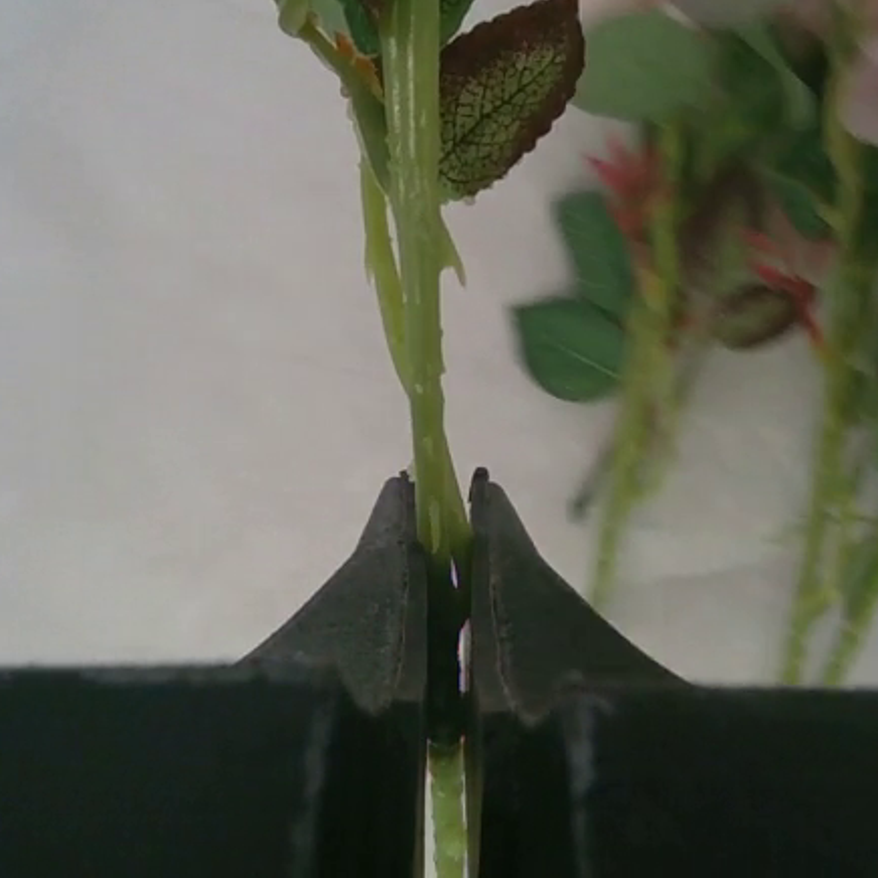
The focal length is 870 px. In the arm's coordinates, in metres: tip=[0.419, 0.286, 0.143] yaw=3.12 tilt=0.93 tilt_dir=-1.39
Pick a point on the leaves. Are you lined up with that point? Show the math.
Leaves: pixel (506, 81)
Spot straight below the gripper: (565, 453)
Error right in the image ≈ 0.017 m (as if seen from straight overhead; perspective puts the point's pixel left of the landing spot)
Error up in the image ≈ 0.056 m
Image right, in the arm's axes = (cos(yaw), sin(yaw)) = (cos(3.12), sin(3.12)) = (-1.000, 0.022)
Image up, in the arm's axes = (-sin(yaw), cos(yaw)) = (-0.022, -1.000)
Move = error right × image right + error up × image up = 0.017 × (-1.000, 0.022) + 0.056 × (-0.022, -1.000) = (-0.018, -0.056) m
Target = tip + move = (0.419, 0.286) + (-0.018, -0.056) = (0.401, 0.230) m
Length of the move = √((-0.018)² + (-0.056)²) = 0.059 m
Lined up (within 0.02 m)? 0.059 ≥ 0.02, so no
